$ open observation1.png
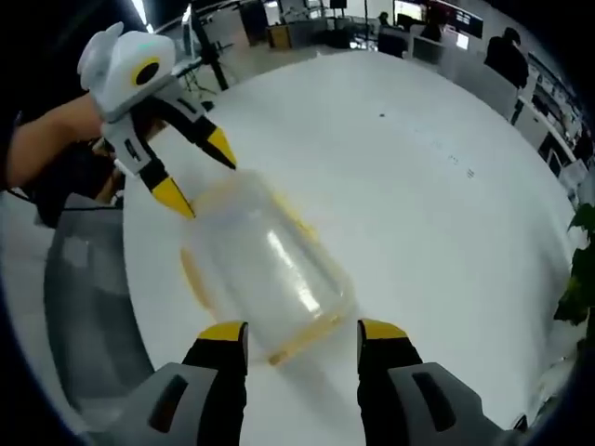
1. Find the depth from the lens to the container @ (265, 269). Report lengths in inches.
~8.9 inches.
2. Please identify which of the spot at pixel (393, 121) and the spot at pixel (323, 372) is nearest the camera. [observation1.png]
The spot at pixel (323, 372).
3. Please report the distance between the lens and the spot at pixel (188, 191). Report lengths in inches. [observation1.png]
~12.0 inches.
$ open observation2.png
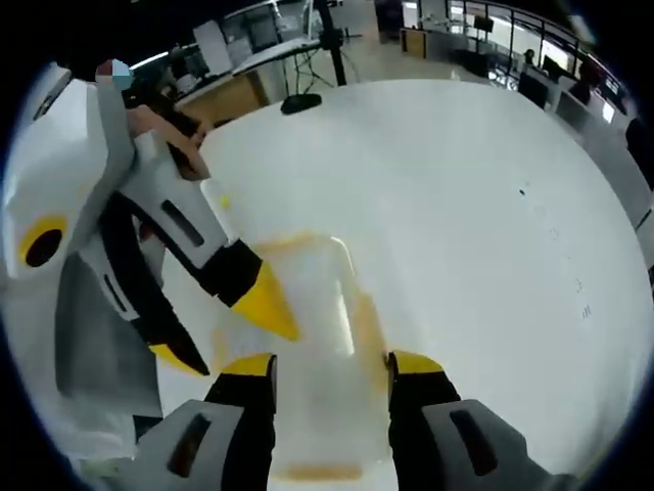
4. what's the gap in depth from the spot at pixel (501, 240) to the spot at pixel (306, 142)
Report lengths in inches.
~5.7 inches.
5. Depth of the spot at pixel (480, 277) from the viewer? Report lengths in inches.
~7.5 inches.
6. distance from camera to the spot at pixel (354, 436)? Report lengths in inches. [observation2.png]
~5.6 inches.
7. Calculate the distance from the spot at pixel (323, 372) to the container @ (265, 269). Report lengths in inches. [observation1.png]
~5.3 inches.
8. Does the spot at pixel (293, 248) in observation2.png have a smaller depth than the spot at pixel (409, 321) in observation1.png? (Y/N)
N.
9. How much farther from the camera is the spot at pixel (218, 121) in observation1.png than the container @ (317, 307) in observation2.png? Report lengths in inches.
7.6 inches.
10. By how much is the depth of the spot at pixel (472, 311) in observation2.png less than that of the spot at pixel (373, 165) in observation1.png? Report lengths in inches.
3.8 inches.
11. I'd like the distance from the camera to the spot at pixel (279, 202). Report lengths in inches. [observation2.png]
~11.3 inches.
